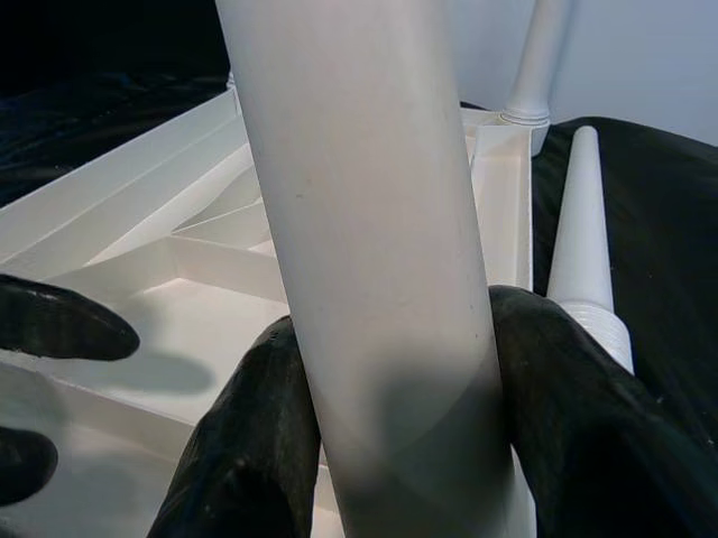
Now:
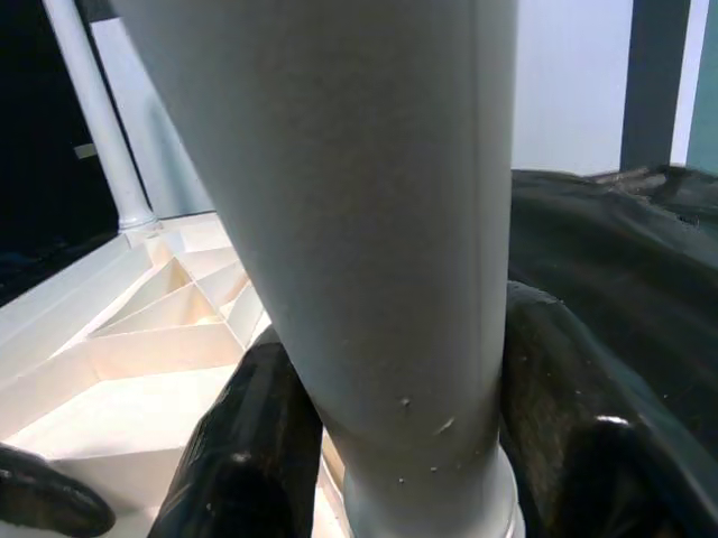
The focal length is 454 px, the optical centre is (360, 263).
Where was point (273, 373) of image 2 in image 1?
on the gripper
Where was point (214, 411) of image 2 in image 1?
on the gripper
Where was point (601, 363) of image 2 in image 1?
on the gripper
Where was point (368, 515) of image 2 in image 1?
out of view
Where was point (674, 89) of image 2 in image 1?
out of view
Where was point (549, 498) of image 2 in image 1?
on the gripper
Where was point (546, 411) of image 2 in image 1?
on the gripper
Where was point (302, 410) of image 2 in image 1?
on the gripper
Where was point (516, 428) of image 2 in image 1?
on the gripper
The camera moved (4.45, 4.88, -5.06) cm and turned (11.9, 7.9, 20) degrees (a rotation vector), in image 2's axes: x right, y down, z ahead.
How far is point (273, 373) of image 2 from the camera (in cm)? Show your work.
In image 1: it moves with the camera, so can't triangulate
Depth ≈ 6.6 cm
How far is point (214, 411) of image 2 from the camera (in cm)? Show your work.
In image 1: it moves with the camera, so can't triangulate
Depth ≈ 6.3 cm
